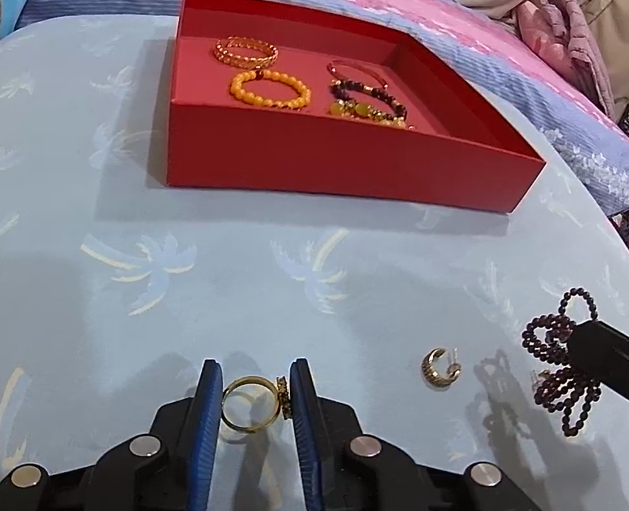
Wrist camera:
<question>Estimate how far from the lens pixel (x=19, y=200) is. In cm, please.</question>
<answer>The camera is 15.6cm from pixel (x=19, y=200).</answer>
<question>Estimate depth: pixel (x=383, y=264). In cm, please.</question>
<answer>19.9cm, roughly.</answer>
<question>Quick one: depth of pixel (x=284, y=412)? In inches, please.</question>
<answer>Its depth is about 5.1in.</answer>
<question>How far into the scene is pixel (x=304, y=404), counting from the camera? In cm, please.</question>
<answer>I'd estimate 9.6cm.</answer>
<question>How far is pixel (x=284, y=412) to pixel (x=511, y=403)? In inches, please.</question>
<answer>I get 4.5in.</answer>
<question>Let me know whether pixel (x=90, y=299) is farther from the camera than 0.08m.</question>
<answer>Yep</answer>
